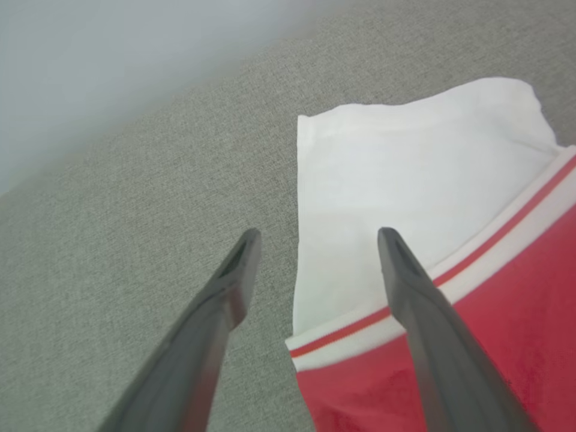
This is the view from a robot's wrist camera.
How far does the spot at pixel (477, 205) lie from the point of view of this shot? About 136 mm.
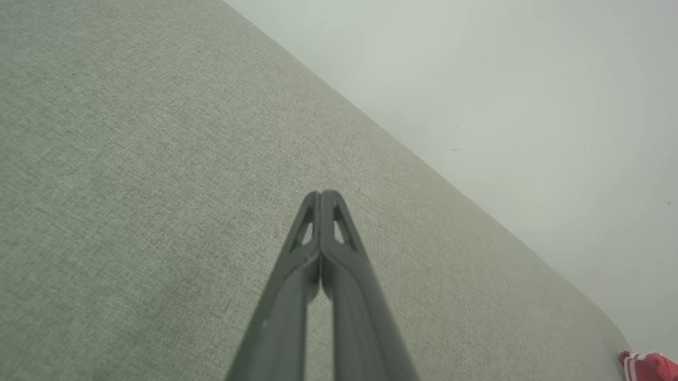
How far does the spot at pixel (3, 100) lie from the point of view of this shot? About 151 mm.
